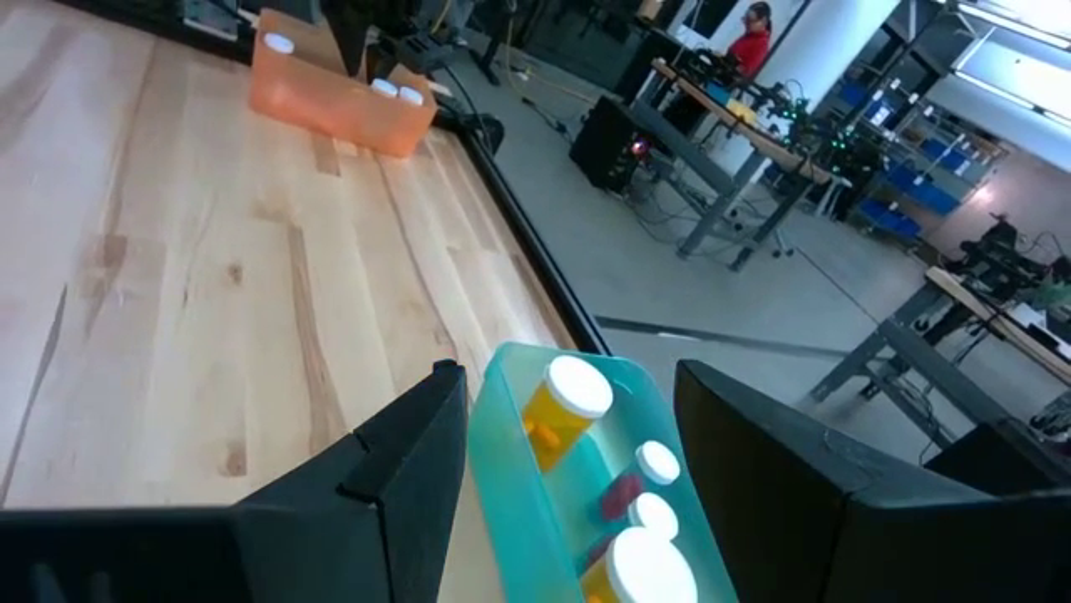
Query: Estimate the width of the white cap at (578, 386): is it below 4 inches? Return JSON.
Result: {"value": true}
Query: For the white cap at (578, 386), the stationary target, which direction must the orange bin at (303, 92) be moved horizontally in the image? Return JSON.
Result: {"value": "right"}
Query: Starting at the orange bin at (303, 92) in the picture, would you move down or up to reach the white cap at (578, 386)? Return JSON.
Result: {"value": "down"}
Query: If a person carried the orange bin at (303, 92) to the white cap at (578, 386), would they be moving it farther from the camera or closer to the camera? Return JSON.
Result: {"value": "closer"}
